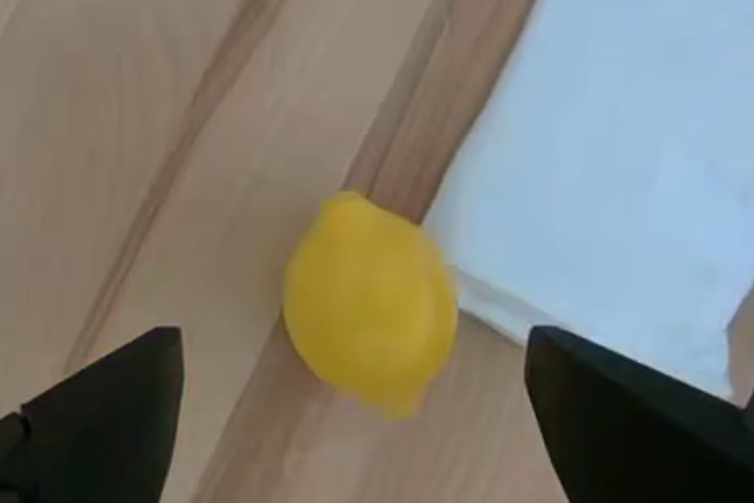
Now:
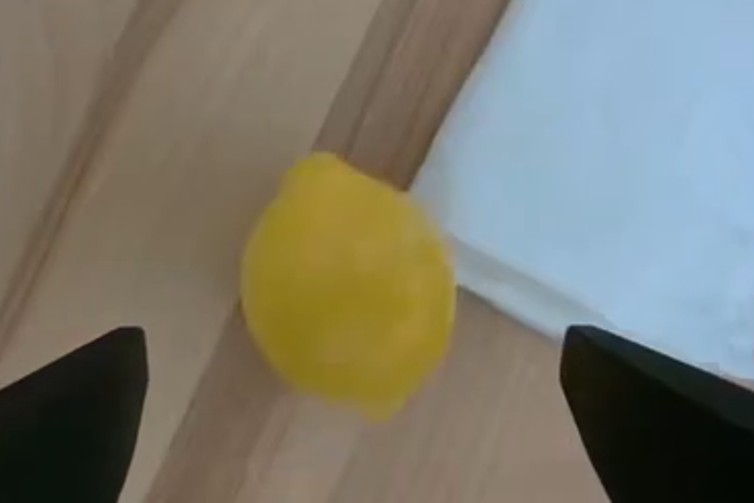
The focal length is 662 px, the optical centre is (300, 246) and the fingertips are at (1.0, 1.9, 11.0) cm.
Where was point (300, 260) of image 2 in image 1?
[331, 279]
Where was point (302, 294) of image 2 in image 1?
[333, 306]
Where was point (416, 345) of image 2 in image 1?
[425, 351]
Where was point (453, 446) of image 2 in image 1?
[461, 452]
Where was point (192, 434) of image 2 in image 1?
[238, 429]
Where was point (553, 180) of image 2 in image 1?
[540, 218]
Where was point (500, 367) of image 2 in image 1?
[500, 381]
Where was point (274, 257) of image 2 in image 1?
[309, 276]
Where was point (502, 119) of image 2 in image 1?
[497, 166]
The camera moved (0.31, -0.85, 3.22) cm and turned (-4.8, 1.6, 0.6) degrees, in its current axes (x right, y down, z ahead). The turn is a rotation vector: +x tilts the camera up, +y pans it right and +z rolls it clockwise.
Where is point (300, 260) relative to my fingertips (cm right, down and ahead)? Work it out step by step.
In image 1: (331, 279)
Lens distortion: small
Corrected for the turn = (331, 279) rotated by (4.8, -1.6, -0.6) degrees = (313, 223)
Disparity in y = 223 − 260 = -37 px
Pixels from centre = 223 − 246 = -23 px
Depth = (focal length × move down − pixels from centre × move ahead) ÷ disparity = (662 × (-0.85) − (-23) × 3.22) ÷ (-37) = (-562.7 − (-74.06)) ÷ (-37) = -488.64 ÷ (-37) = 13.2 cm
Right of the camera = (x − centre x) × depth ÷ focal length = (300 − 300) × 13.2 ÷ 662 = 0.0 cm
Down from the camera = (y − centre y) × depth ÷ focal length = (260 − 246) × 13.2 ÷ 662 = 0.3 cm
From the fingertips = (right, down, depth) − fingertips = (0.0, 0.3, 13.2) − (1.0, 1.9, 11.0) = (-1.0, -1.6, 2.2) cm
Is that point where the fingertips would close? no
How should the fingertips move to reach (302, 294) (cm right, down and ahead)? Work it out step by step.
In image 1: (333, 306)
Lens distortion: small
Corrected for the turn = (333, 306) rotated by (4.8, -1.6, -0.6) degrees = (315, 250)
Disparity in y = 250 − 294 = -44 px
Pixels from centre = 250 − 246 = 4 px
Depth = (focal length × move down − pixels from centre × move ahead) ÷ disparity = (662 × (-0.85) − 4 × 3.22) ÷ (-44) = (-562.7 − 12.88) ÷ (-44) = -575.58 ÷ (-44) = 13.1 cm
Right of the camera = (x − centre x) × depth ÷ focal length = (302 − 300) × 13.1 ÷ 662 = 0.0 cm
Down from the camera = (y − centre y) × depth ÷ focal length = (294 − 246) × 13.1 ÷ 662 = 0.9 cm
From the fingertips = (right, down, depth) − fingertips = (0.0, 0.9, 13.1) − (1.0, 1.9, 11.0) = (-1.0, -1.0, 2.1) cm
Is that point where the fingertips would close? no
